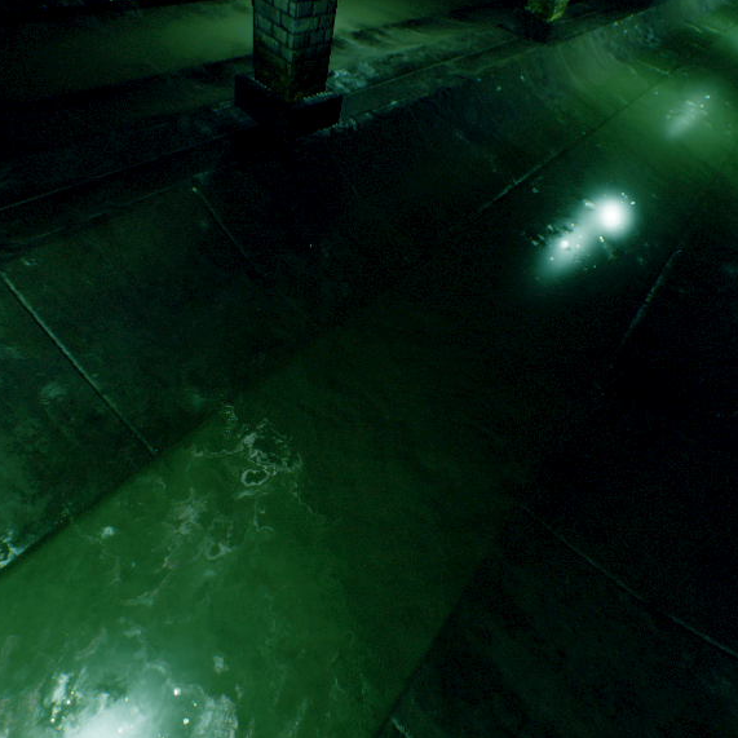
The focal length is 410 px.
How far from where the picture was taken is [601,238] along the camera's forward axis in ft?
14.6

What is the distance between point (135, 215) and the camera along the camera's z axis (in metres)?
2.56

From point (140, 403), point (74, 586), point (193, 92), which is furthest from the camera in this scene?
point (193, 92)

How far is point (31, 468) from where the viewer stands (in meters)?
1.99

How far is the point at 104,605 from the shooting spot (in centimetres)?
190

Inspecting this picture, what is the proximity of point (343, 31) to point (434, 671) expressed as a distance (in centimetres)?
750

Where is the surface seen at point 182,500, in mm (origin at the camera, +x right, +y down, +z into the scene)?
(-997, 704, 2204)

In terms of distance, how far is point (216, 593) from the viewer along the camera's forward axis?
79.8 inches

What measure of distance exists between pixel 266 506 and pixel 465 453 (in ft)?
4.24

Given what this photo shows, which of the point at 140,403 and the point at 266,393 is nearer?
the point at 140,403

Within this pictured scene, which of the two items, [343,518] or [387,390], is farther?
[387,390]

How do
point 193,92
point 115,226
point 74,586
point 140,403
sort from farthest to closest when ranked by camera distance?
point 193,92 → point 115,226 → point 140,403 → point 74,586

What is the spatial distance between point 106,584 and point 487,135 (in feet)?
17.4

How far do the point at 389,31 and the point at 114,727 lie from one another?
778 centimetres

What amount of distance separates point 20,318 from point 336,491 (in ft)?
6.48

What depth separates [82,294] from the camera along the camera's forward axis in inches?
92.5

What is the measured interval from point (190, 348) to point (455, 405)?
5.87 ft

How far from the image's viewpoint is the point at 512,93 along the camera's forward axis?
206 inches

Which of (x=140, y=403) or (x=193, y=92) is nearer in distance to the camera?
(x=140, y=403)

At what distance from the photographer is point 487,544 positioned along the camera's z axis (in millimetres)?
2444

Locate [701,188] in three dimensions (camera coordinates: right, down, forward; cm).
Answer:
(447, -244, 564)

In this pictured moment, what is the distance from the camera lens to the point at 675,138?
6.38 m

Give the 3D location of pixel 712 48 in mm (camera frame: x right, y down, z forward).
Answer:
(8213, -7669, 9916)
